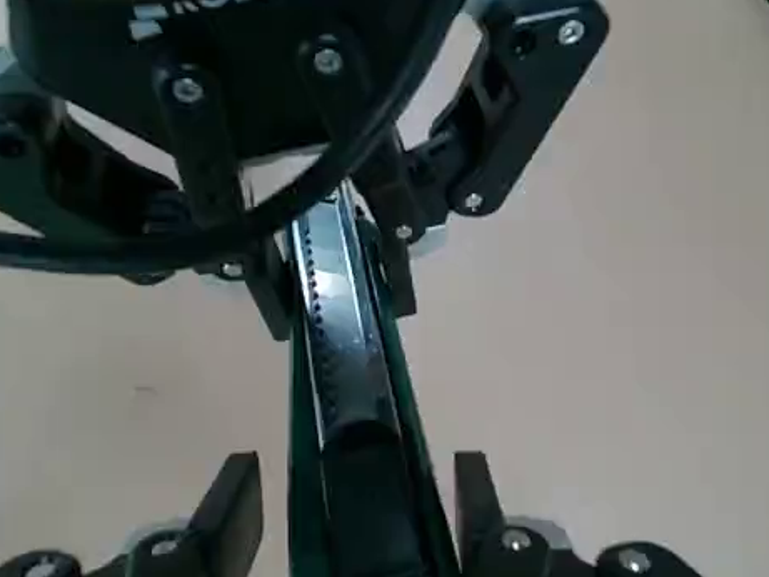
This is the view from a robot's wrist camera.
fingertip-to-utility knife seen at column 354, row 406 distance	3.0 centimetres
